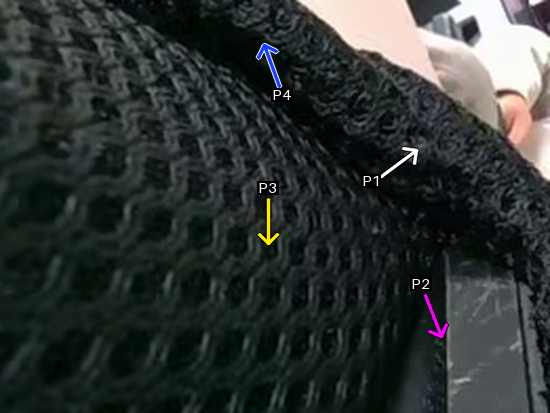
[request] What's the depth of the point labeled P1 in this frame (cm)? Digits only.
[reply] 7.8
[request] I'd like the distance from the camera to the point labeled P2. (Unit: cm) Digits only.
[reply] 6.9
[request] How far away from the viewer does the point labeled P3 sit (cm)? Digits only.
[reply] 6.7
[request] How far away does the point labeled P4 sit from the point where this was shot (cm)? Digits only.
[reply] 7.9
